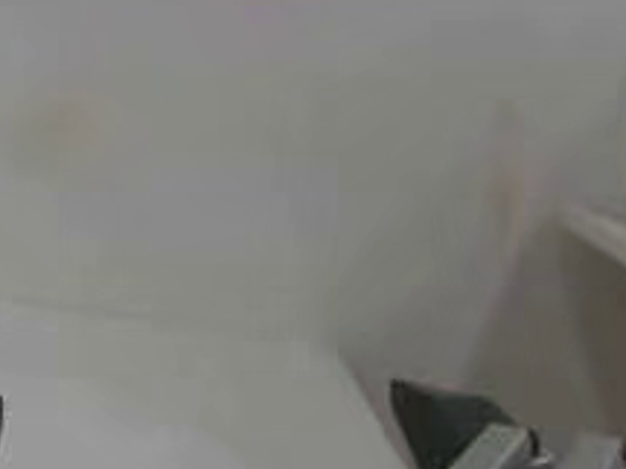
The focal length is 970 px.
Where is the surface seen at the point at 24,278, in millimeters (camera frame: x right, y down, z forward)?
(-235, 36, 766)

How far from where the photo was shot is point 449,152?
807mm

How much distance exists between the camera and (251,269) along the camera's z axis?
0.804 meters

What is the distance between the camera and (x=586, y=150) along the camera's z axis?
0.829 m

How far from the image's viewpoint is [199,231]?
785 mm

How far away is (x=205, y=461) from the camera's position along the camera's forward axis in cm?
55.4

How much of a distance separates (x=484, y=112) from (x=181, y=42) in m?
0.251

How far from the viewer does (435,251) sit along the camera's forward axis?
83.1cm

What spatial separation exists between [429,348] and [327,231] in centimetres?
13.9

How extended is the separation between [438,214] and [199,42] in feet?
0.799

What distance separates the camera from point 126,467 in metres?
0.542

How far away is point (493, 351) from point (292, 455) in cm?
29.2

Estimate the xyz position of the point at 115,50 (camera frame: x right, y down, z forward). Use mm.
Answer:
(-154, -142, 728)

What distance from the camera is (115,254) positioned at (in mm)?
776

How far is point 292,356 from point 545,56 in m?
0.313

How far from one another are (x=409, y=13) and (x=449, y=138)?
108 mm

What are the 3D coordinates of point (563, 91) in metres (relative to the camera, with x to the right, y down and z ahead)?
(0.197, -0.116, 0.810)

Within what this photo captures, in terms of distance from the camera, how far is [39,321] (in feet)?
2.435
